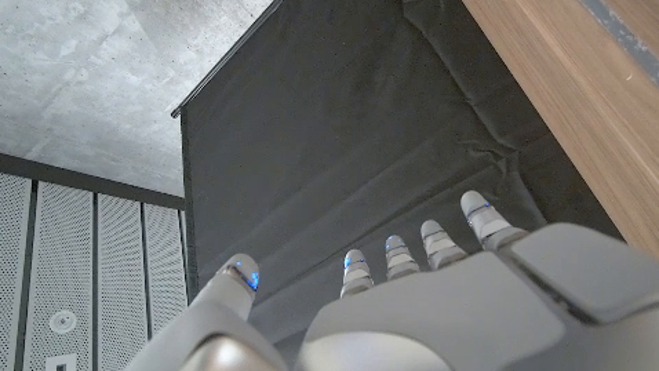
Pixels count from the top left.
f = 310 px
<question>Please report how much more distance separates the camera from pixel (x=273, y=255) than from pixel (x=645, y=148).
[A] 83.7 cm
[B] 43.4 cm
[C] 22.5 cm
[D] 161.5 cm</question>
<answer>B</answer>
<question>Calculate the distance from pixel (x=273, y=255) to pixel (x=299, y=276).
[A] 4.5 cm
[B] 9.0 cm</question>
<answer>B</answer>
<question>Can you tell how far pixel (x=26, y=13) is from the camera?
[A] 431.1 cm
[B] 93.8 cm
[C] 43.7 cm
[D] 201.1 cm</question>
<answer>B</answer>
